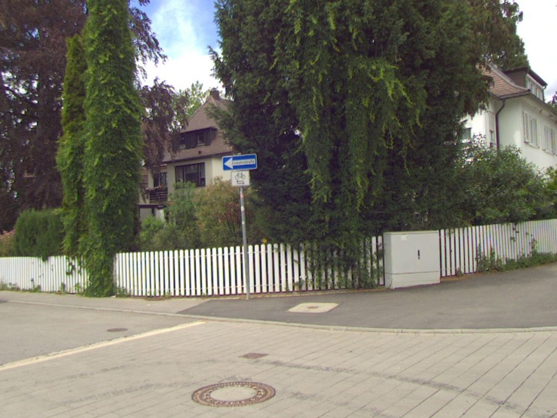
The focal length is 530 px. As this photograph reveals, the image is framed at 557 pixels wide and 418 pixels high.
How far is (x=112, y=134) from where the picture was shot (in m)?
12.8

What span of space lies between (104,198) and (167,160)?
24864mm

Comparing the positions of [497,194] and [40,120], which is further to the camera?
[40,120]

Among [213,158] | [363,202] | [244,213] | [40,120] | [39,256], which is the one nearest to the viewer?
[363,202]

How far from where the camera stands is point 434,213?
39.3 feet

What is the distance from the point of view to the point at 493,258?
12.7m

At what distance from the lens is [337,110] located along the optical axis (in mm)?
10754

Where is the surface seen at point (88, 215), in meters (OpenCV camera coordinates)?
(-4.94, 0.18, 13.46)

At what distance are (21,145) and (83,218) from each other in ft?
51.7

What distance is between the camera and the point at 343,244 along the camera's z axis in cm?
1128

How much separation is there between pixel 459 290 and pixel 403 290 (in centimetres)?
102

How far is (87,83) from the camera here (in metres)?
13.0

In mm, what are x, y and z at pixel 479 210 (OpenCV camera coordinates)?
(4580, 14, 12626)

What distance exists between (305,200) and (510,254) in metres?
5.50

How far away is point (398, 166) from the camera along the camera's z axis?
11.5 metres

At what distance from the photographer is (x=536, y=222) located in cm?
1443

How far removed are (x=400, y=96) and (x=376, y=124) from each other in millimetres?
669

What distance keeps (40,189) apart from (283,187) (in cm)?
1932

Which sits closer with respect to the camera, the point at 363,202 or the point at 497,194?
the point at 363,202

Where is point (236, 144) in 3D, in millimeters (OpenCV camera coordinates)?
(-930, -1364, 11597)

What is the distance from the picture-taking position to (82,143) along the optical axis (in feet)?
44.0

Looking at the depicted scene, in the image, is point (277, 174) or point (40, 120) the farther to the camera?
point (40, 120)

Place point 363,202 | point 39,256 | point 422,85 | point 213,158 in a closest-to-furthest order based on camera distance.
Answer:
point 422,85
point 363,202
point 39,256
point 213,158
